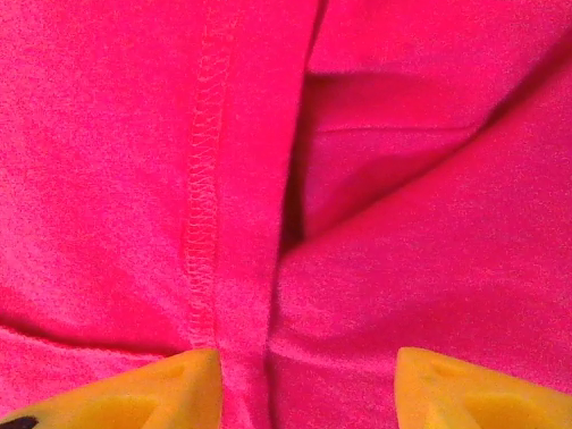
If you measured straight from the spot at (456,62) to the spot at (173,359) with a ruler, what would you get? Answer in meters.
0.088 m

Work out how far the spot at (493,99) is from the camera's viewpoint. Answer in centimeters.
10.1 cm

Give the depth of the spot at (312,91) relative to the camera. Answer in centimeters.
11.1 cm

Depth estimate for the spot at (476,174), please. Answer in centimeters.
11.1 cm

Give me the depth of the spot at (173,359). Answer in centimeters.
8.6 cm

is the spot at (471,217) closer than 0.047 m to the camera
Nope

